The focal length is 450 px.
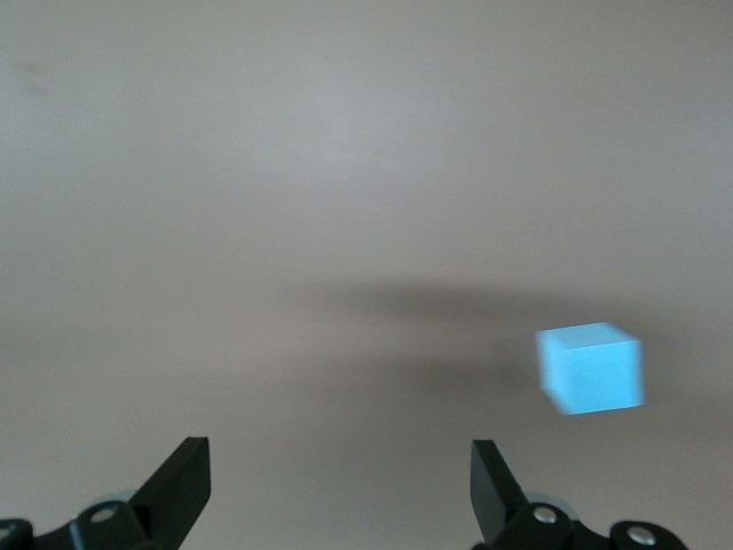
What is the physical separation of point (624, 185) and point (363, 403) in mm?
330

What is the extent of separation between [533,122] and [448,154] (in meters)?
0.08

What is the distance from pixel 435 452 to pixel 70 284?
42.2 cm

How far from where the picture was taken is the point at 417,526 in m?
0.49

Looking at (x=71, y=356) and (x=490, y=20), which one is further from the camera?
(x=71, y=356)

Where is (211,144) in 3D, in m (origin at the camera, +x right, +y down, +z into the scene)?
(-0.152, -0.129, 0.423)

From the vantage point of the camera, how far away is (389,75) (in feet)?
1.32

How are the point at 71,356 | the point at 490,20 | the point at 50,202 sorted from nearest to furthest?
the point at 490,20
the point at 50,202
the point at 71,356

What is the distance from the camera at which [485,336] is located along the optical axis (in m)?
0.44

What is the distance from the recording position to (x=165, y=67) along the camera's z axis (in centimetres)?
41.2

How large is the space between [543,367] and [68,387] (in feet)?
1.66

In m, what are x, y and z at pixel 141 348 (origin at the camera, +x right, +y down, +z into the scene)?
(-0.243, 0.073, 0.468)

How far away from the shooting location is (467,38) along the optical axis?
0.39m

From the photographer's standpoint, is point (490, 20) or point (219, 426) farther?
point (219, 426)

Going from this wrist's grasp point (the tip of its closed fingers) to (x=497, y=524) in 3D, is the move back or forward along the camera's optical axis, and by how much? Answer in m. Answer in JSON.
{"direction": "back", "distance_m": 0.046}

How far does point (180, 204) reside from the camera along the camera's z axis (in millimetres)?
436

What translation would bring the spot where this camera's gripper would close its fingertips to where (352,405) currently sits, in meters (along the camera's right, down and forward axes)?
(-0.008, 0.069, 0.301)

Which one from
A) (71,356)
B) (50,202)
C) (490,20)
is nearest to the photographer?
(490,20)

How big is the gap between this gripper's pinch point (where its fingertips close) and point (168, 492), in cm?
6.3

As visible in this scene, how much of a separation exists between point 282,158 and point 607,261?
0.33 m

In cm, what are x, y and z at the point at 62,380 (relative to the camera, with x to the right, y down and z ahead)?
(-33.7, 11.0, 48.1)

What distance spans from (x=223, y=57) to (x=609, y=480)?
57.1 centimetres

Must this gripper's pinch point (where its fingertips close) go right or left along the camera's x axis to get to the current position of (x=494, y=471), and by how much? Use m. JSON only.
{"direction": "right", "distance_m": 0.046}

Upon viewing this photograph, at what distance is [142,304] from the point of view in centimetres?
45.8

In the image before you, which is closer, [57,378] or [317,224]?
[317,224]

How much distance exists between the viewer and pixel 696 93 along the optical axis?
0.39 m

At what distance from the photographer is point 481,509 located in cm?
13.5
